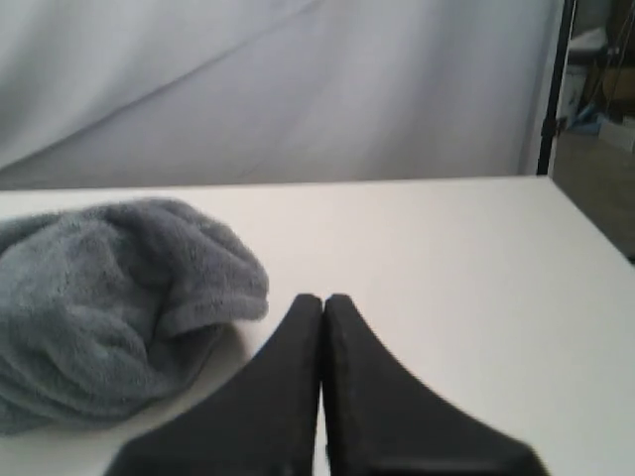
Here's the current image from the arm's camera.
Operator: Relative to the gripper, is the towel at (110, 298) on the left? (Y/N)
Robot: Y
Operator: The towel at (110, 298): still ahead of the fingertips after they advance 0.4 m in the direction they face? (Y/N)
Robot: N
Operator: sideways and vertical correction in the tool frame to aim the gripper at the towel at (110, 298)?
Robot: left: 0.140 m and down: 0.096 m
